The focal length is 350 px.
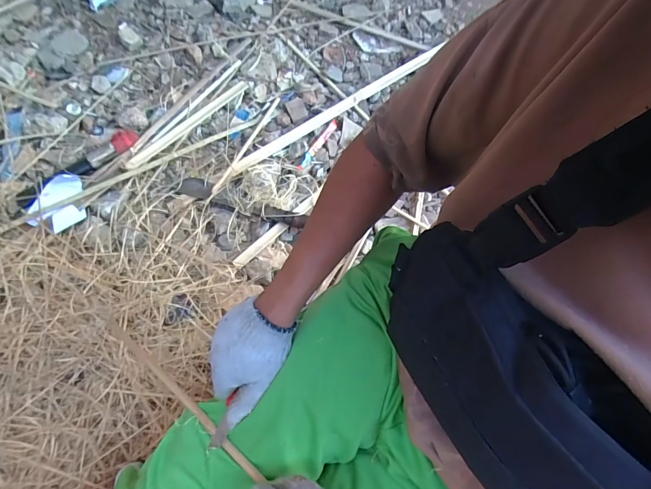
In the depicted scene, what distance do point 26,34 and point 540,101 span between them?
4.805ft

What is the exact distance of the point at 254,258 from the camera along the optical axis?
2.628 feet

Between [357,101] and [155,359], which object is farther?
[357,101]

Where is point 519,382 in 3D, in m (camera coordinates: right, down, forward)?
(0.105, 0.075, 0.196)

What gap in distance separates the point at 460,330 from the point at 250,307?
25.8 centimetres

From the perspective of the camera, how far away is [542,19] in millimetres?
206

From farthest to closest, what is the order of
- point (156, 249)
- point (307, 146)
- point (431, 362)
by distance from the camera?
point (307, 146) → point (156, 249) → point (431, 362)

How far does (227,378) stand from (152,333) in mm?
344

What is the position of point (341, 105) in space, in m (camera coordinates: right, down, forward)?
(0.041, -0.367, 0.933)

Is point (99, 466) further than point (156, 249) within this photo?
No

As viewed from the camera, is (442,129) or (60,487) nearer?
(442,129)

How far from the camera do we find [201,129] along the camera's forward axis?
920mm

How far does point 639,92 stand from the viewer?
0.168 meters

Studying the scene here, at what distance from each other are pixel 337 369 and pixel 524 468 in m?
0.230

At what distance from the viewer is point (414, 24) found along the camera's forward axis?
1090 millimetres

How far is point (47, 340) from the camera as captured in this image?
0.668 metres

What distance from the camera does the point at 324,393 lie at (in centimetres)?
41.4

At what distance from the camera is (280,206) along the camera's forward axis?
817 mm

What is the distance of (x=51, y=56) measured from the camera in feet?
3.313

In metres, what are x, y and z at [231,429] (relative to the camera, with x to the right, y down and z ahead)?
(-0.110, 0.214, 0.413)

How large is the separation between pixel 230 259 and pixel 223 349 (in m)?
0.396

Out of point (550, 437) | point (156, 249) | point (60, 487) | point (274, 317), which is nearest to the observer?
point (550, 437)

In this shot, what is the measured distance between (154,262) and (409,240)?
565 millimetres
